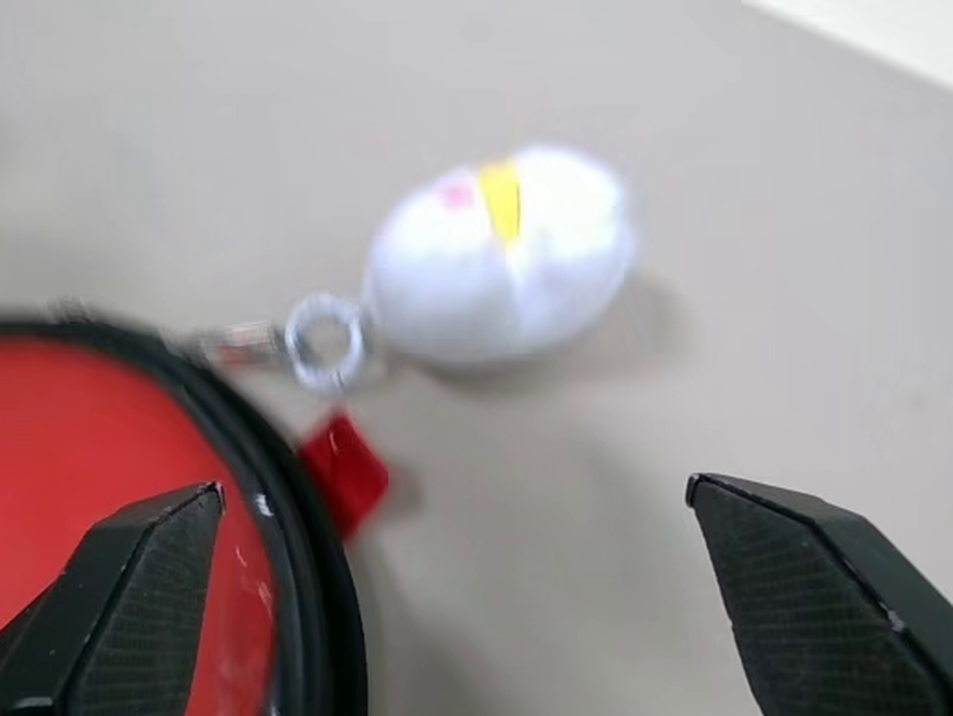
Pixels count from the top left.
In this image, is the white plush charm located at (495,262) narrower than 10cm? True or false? True
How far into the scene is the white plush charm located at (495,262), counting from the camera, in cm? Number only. 16.1
